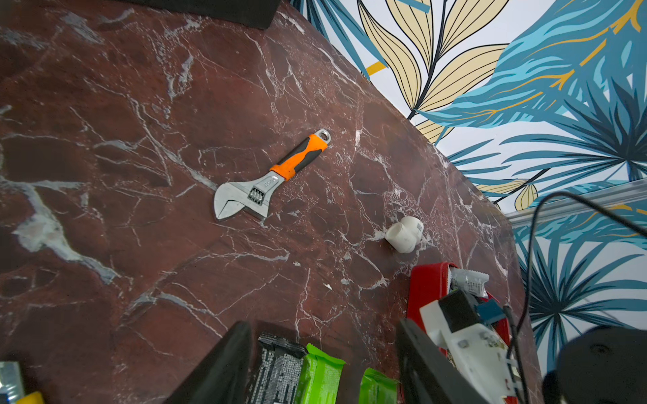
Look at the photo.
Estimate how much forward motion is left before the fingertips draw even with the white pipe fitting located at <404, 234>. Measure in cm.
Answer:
22 centimetres.
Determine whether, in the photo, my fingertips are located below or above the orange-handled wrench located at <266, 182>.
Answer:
Below.
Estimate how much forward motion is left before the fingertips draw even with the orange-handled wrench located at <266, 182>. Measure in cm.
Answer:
18 centimetres.
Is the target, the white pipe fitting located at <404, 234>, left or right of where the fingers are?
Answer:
Right.
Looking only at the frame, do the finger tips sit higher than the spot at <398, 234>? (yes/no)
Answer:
No.
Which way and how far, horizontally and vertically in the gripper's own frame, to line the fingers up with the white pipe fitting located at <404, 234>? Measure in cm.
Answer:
Right 12 centimetres, then down 11 centimetres.
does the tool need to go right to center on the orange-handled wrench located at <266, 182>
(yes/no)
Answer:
No.
